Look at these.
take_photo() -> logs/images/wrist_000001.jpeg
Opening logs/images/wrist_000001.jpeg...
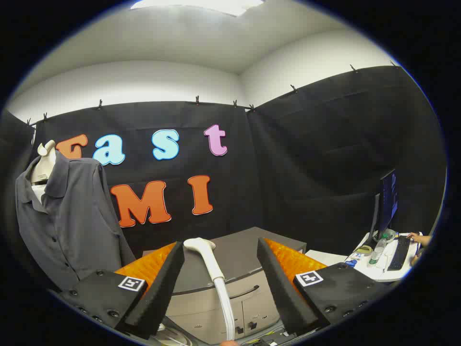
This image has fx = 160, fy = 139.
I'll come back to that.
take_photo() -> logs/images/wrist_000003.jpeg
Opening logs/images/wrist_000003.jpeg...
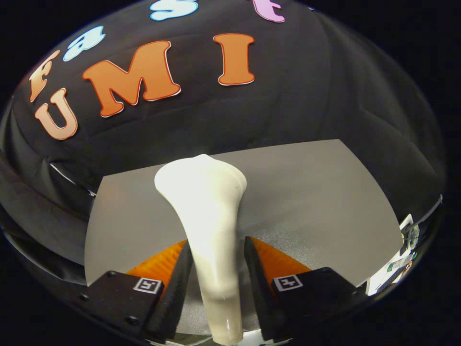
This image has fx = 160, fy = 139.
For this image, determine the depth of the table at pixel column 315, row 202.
8.8 inches
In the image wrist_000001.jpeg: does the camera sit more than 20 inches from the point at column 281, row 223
yes
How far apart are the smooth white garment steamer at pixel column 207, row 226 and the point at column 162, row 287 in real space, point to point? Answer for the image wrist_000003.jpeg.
3.6 inches
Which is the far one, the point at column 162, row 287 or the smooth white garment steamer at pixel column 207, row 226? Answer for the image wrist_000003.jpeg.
the smooth white garment steamer at pixel column 207, row 226
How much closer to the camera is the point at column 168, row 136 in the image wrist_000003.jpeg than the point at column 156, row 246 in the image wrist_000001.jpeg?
6.6 inches
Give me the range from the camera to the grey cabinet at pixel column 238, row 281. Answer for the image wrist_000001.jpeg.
13.1 inches
